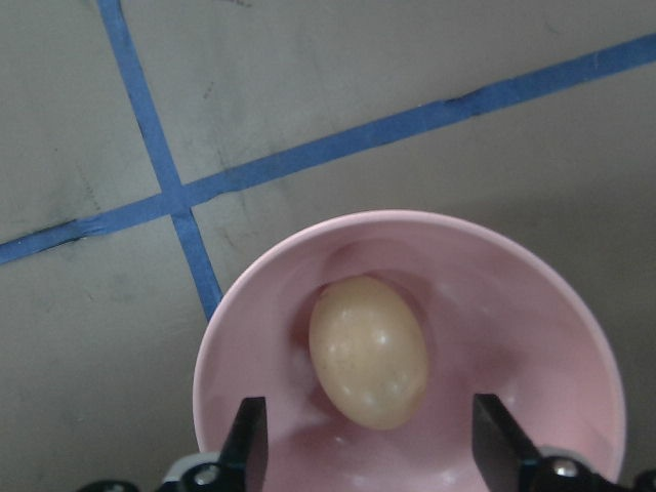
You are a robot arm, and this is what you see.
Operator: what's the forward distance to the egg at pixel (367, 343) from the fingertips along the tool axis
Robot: 0.012 m
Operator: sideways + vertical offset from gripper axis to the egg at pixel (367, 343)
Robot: Right: 0.001 m, then up: 0.022 m
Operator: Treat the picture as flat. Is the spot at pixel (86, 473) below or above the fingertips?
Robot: Below
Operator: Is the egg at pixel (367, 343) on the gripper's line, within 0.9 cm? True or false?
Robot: False
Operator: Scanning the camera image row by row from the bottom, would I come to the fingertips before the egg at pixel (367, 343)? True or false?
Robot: True
